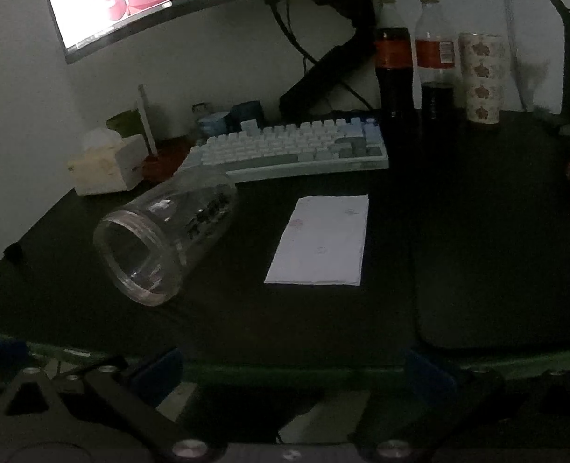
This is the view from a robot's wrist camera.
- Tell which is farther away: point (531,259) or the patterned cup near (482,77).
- The patterned cup near (482,77)
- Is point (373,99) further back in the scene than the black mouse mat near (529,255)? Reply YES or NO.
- YES
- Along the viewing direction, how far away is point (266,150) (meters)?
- Approximately 0.506 metres
